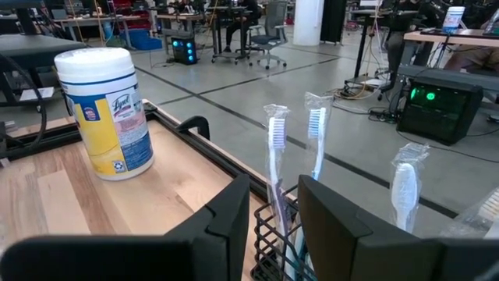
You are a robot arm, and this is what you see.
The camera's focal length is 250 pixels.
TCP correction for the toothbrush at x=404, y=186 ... 96 mm right; 35 mm down
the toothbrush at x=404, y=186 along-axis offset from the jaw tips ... 57 mm
